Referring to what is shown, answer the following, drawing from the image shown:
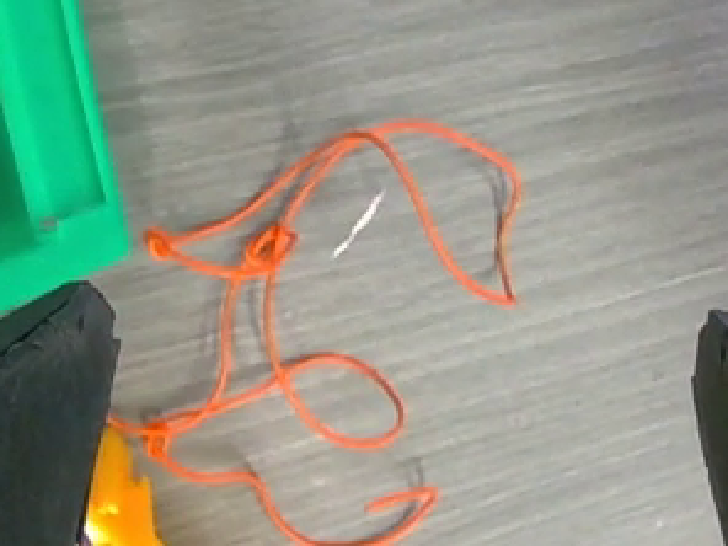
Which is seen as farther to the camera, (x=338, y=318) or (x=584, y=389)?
(x=584, y=389)

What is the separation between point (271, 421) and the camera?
324mm

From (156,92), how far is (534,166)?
0.117 m

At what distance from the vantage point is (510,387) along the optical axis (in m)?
0.340

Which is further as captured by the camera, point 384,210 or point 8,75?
point 384,210

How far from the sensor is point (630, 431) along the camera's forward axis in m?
0.353

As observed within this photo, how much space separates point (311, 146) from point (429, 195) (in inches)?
1.55

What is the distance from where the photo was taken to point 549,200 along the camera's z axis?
13.04 inches

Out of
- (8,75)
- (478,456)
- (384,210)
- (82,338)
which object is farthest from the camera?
(478,456)

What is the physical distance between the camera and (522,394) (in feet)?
1.119

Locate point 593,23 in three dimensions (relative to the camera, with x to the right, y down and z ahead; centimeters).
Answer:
(7.2, -7.8, 32.4)

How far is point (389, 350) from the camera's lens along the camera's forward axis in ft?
1.077

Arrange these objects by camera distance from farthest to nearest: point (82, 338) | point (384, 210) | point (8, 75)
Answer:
point (384, 210), point (8, 75), point (82, 338)

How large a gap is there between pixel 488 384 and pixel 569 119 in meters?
0.087

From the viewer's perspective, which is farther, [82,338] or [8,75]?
[8,75]

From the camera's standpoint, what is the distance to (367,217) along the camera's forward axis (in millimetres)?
319

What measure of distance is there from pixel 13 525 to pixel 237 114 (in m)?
0.201

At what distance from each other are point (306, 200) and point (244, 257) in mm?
24

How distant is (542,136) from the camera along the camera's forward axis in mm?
327

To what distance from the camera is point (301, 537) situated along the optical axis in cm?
33.1

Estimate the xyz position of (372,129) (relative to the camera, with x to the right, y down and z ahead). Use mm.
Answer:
(3, -43, 315)

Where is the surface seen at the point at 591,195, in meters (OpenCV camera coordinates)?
(0.073, -0.025, 0.334)

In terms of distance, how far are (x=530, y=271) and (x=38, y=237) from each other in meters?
0.152
